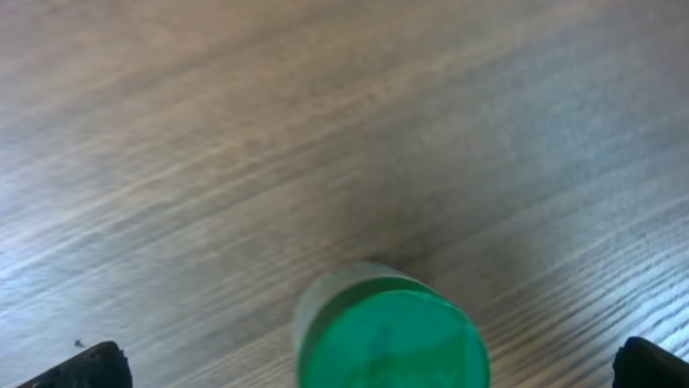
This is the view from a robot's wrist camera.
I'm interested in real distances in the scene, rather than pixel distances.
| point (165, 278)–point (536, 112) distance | 21.1 cm |
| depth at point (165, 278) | 22.5 cm |
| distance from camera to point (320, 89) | 23.7 cm |
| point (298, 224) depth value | 23.3 cm |
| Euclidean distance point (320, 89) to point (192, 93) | 6.2 cm |
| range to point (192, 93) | 22.9 cm |
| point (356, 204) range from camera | 23.7 cm |
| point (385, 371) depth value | 15.3 cm |
